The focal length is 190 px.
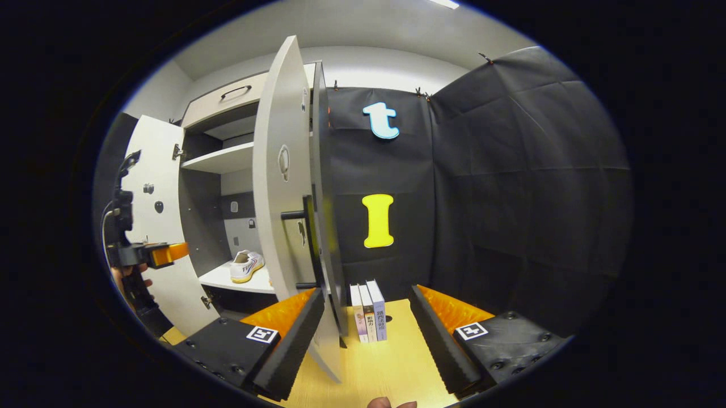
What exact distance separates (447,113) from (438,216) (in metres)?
0.706

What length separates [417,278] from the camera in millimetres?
1052

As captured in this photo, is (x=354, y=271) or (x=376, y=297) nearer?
(x=376, y=297)

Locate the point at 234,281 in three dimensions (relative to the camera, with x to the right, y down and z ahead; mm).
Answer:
(-406, 259, 415)

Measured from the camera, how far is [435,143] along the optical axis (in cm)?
100.7

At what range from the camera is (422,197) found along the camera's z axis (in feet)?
3.374

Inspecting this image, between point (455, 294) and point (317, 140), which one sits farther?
point (455, 294)

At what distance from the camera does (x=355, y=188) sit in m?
0.955

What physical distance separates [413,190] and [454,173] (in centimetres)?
26.2

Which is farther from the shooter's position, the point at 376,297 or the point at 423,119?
the point at 423,119

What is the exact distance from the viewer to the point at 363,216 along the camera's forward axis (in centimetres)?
97.2

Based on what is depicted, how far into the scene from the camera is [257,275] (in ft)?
1.617

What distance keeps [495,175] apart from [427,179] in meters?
0.459

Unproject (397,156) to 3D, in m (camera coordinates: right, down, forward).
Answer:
(0.193, -0.337, 0.993)

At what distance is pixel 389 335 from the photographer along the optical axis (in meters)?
0.553

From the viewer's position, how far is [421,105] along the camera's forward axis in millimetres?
1013

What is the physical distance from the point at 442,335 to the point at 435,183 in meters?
1.074
